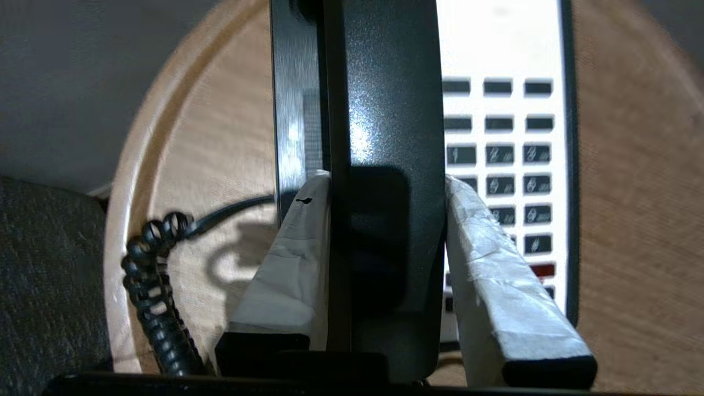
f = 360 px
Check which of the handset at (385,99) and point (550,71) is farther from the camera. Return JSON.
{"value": "point (550,71)"}
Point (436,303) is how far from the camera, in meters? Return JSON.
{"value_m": 0.127}
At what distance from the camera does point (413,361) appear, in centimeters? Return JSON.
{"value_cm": 13.2}
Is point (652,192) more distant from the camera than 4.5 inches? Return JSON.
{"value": true}
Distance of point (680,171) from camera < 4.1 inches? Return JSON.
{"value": false}
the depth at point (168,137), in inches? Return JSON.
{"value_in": 7.6}
